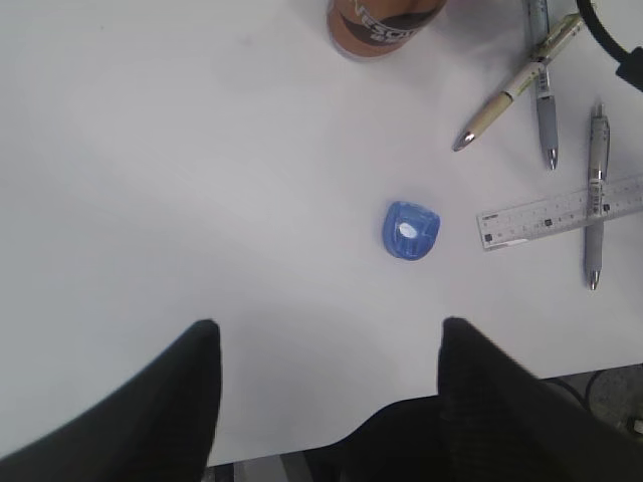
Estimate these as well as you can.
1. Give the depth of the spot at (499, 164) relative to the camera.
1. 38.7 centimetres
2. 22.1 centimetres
1.
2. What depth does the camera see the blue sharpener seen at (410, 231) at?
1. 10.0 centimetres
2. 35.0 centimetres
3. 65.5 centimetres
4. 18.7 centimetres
2.
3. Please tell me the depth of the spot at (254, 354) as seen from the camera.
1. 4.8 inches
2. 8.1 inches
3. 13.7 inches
3.
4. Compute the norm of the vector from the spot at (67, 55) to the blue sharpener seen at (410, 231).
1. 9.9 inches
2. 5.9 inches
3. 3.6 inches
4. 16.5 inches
1.
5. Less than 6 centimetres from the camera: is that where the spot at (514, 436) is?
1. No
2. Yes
1.
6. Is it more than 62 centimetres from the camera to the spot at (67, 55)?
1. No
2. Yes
1.
